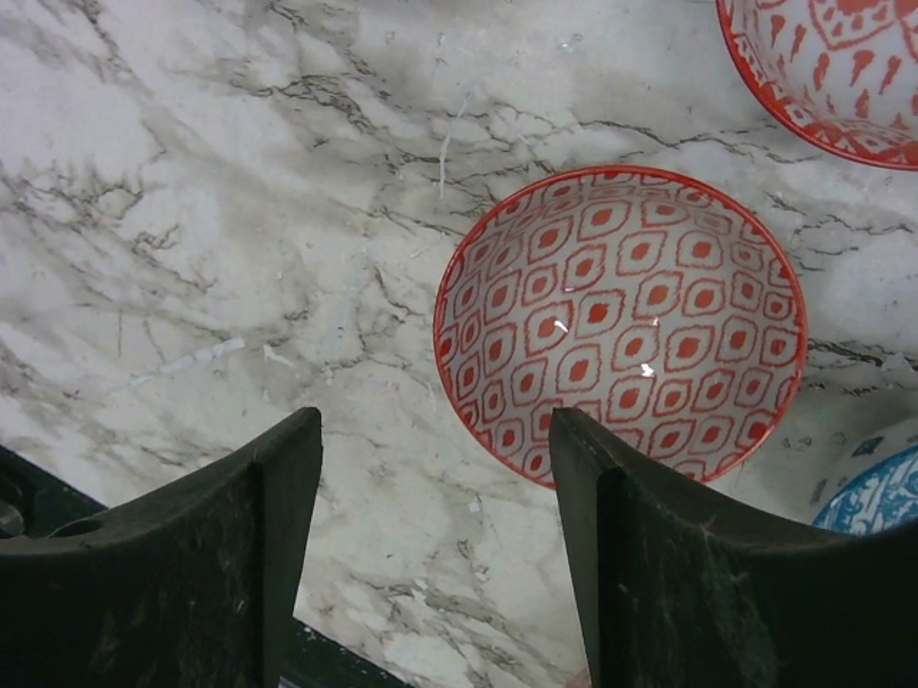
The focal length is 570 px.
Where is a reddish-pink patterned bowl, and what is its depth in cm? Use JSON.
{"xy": [617, 293], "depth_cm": 22.5}
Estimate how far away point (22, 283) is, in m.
0.324
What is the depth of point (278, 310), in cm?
28.3
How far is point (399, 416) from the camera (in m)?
0.286
